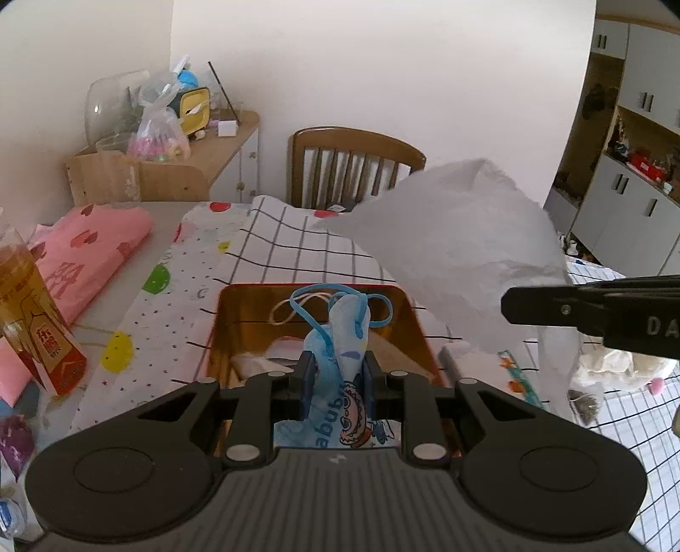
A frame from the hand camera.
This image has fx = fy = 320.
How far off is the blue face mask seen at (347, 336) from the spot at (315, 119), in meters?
Approximately 1.061m
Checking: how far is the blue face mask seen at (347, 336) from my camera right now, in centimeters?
Approximately 14.4cm
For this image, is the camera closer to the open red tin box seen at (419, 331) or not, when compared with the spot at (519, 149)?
Yes
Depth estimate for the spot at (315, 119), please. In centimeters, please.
Approximately 101.4cm
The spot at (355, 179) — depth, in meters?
Approximately 1.109m
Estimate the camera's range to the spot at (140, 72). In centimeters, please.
Approximately 50.9cm
